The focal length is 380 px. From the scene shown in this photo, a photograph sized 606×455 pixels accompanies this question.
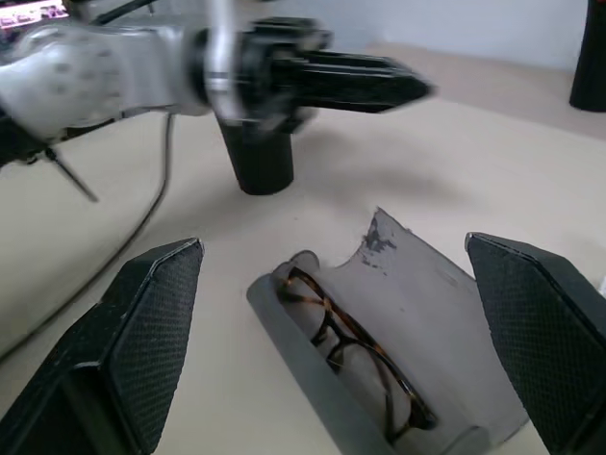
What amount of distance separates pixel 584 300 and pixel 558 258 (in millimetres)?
12

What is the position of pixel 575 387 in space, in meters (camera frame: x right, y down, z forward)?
(0.045, 0.026, 0.062)

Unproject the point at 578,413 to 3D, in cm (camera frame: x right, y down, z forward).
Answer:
(4.5, 3.0, 6.1)

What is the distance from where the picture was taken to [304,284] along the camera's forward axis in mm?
254

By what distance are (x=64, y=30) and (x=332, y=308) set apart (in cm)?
23.9

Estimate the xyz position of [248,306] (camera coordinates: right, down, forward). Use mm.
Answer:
(-39, 56, 271)

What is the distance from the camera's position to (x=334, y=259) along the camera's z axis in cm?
29.0

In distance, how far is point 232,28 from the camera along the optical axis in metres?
0.214

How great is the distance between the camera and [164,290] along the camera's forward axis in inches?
3.00

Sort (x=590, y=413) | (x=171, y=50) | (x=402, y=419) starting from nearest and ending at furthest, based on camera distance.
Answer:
(x=590, y=413), (x=402, y=419), (x=171, y=50)

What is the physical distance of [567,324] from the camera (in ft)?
0.210

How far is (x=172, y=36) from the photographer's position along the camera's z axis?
0.234 metres

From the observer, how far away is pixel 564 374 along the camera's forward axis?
6.5 cm

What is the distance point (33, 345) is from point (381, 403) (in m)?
0.252

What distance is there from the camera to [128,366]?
0.061m

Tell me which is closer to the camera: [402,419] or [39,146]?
[402,419]

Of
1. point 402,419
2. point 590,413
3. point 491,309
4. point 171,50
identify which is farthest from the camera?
point 171,50

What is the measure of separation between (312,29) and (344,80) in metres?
0.044

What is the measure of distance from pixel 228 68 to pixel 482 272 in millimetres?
180

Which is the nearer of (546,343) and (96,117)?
(546,343)

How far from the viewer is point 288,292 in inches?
9.73

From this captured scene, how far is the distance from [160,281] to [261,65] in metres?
0.174
